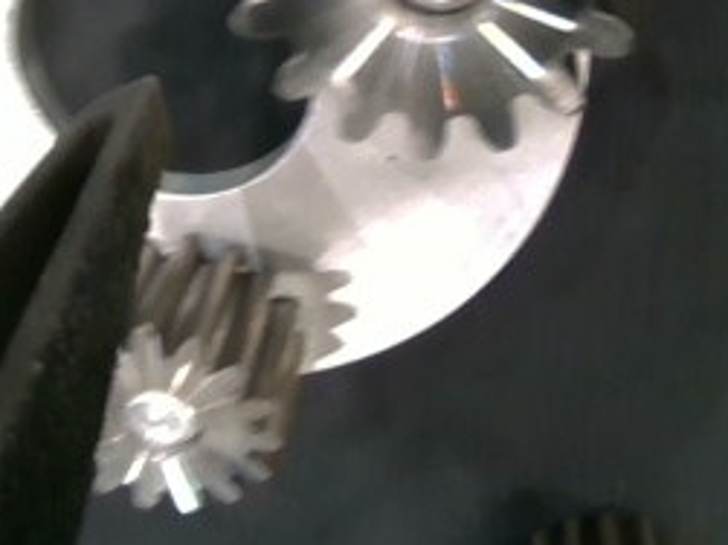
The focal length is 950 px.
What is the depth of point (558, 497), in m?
0.207
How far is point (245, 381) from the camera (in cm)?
15.8
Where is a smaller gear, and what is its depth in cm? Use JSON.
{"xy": [230, 337], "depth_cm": 16.2}
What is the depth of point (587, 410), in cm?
19.4
